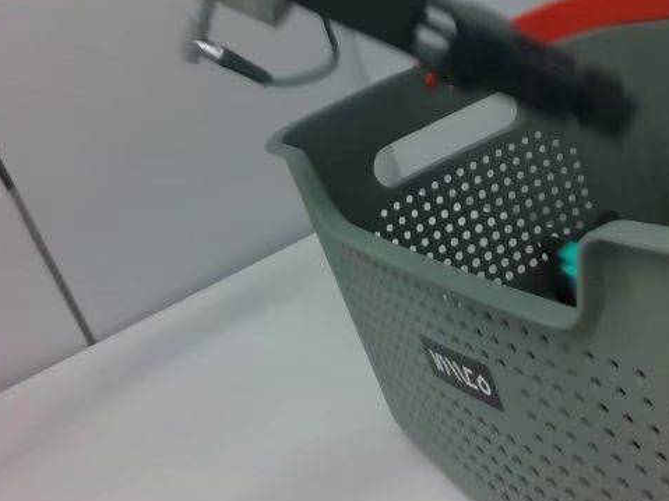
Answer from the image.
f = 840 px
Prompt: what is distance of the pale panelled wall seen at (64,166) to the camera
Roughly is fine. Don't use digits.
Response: Eighty-one centimetres

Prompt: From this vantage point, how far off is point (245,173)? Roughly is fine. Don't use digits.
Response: Eighty-eight centimetres

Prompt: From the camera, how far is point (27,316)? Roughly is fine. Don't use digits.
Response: Eighty-three centimetres

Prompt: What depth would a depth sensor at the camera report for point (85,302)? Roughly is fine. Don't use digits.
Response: Eighty-five centimetres

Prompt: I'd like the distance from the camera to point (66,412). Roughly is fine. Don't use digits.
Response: Seventy-three centimetres

